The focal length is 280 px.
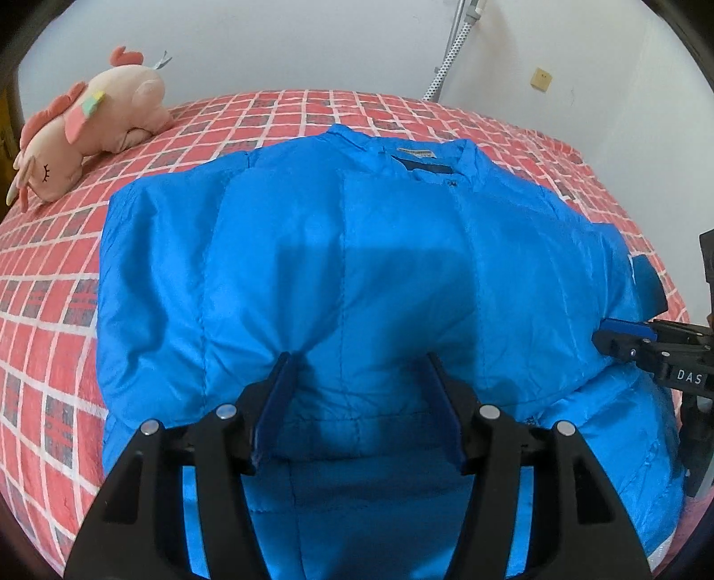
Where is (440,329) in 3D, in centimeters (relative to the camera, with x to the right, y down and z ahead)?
(3.9, 1.8, 12.3)

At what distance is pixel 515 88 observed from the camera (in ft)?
2.31

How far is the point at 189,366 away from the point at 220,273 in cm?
4.6

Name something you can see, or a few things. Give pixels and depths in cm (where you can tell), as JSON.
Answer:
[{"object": "red plaid cover", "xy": [52, 322]}, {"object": "hose", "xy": [451, 53]}, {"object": "pink plush toy", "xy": [88, 129]}, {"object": "bright blue puffer jacket", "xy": [356, 249], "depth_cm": 13.0}]

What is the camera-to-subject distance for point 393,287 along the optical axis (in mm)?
127

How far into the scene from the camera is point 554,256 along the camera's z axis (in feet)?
0.50

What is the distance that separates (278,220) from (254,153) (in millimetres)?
132

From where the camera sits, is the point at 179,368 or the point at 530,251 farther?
the point at 530,251

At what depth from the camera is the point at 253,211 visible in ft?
0.43

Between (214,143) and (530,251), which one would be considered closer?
(530,251)

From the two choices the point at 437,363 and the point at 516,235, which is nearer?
the point at 437,363

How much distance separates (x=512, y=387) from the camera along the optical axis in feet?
0.39

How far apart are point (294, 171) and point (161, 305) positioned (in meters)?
0.11

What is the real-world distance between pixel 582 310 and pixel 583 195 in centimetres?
40.1

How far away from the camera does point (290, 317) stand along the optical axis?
11.6cm

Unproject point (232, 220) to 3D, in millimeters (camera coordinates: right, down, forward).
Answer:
(-64, -36, 129)

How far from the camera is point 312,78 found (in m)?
0.68

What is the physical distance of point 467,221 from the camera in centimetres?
14.8
